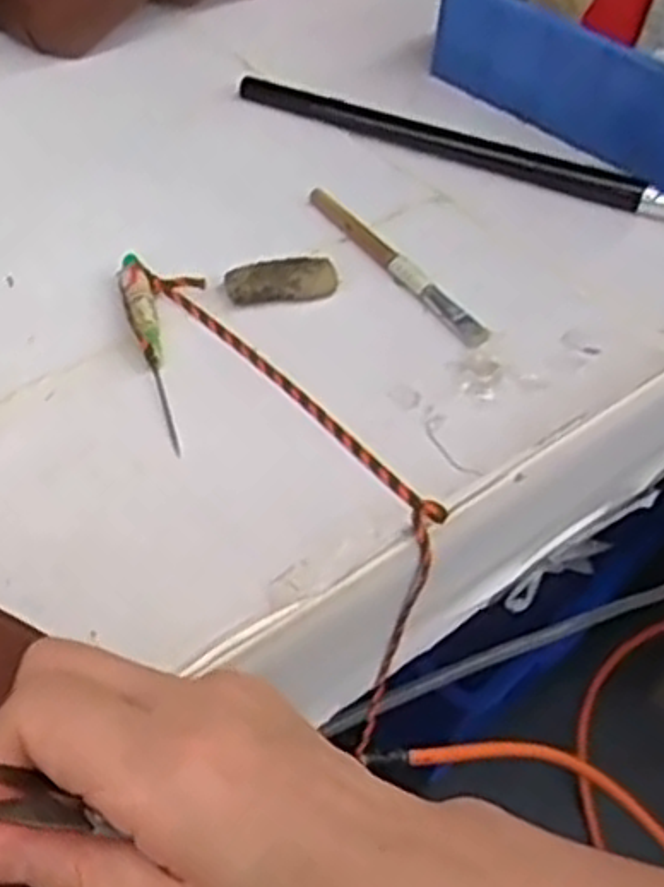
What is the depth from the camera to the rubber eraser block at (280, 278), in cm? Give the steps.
Edges: (221, 285), (338, 276)
Actual size parallel to the image plane ≈ 5.5 cm
Apparent size = sqrt((338 - 221)^2 + (285 - 276)^2) = 117 px
Focal length ≈ 1080 px
Distance from the camera = focal length * actual size / apparent size = 1080 * 5.5 / 117 = 50.8 cm
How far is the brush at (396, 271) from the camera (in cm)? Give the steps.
Edges: (314, 190), (483, 343)
Actual size parallel to the image plane ≈ 11.1 cm
Apparent size = sqrt((483 - 314)^2 + (343 - 190)^2) = 228 px
Distance from the camera = focal length * actual size / apparent size = 1080 * 11.1 / 228 = 52.6 cm
